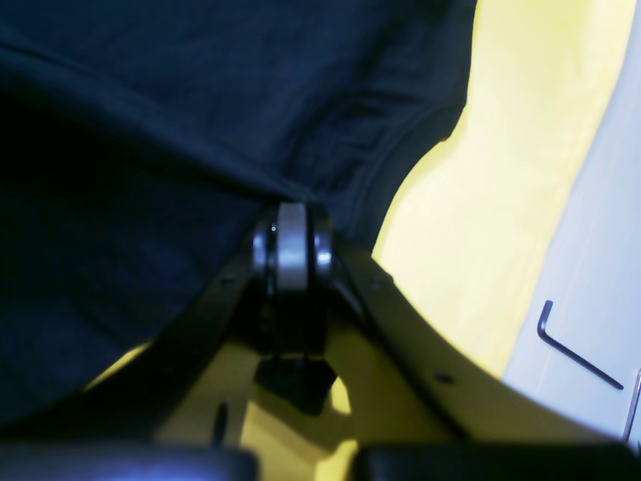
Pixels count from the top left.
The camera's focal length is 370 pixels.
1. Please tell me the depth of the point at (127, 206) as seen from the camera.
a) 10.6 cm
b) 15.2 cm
b
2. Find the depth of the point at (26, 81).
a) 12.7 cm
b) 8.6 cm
a
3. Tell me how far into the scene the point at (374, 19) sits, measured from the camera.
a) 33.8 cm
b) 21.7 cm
b
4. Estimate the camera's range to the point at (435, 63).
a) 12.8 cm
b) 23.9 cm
b
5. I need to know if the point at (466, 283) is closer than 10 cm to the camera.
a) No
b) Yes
a
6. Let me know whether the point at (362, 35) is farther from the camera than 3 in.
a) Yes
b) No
a
